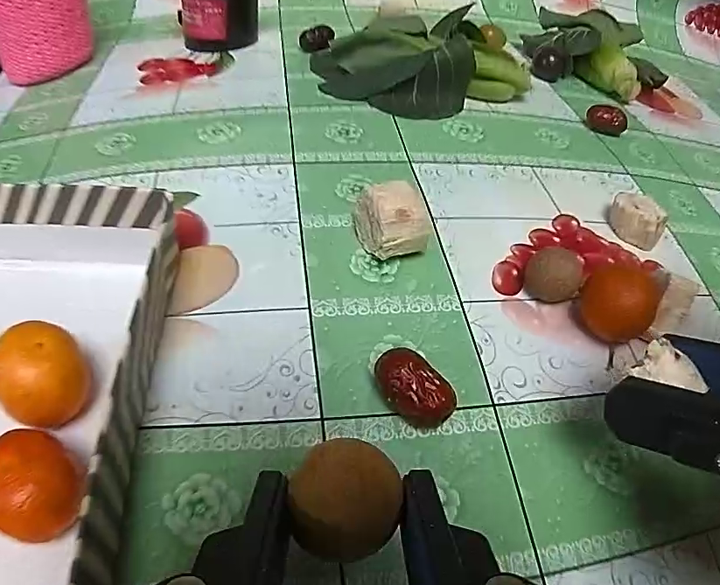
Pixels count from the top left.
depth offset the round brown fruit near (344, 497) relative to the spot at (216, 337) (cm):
-8.2
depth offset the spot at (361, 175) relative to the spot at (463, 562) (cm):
17.2
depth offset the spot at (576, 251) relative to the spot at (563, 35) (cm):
-14.0
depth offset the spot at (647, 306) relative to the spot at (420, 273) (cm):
-3.1
